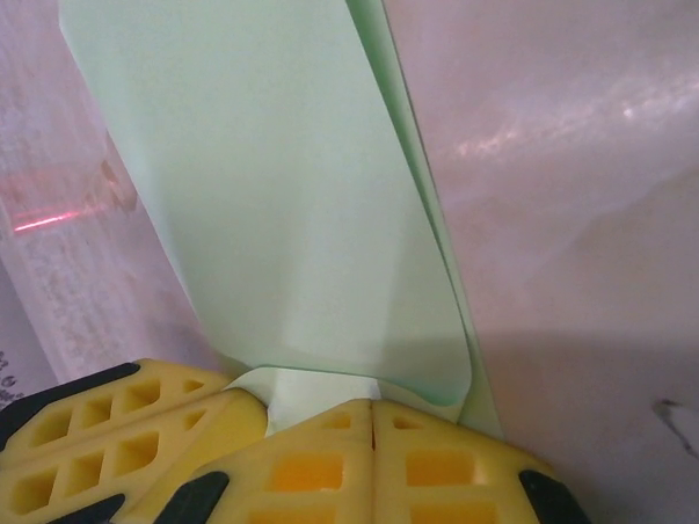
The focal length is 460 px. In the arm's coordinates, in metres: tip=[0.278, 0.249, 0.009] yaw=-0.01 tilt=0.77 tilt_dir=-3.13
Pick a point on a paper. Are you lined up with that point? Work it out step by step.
Paper: at (231, 80)
Going straight down, the gripper lands at: (376, 419)
Offset right in the picture: about -0.036 m
Offset up in the picture: about 0.064 m
Picture right, in the arm's axes = (cos(yaw), sin(yaw)) = (cos(-0.01), sin(-0.01)) = (1.000, -0.010)
Picture up, in the arm's axes = (-sin(yaw), cos(yaw)) = (0.010, 1.000)
Move = offset right * picture right + offset up * picture up = -0.036 * (1.000, -0.010) + 0.064 * (0.010, 1.000) = (-0.035, 0.064) m
Target = tip + move = (0.278, 0.249) + (-0.035, 0.064) = (0.243, 0.313) m
Distance to move = sqrt((-0.035)^2 + 0.064^2) = 0.073 m
Lined up (within 0.02 m)? 0.073 >= 0.02, so no
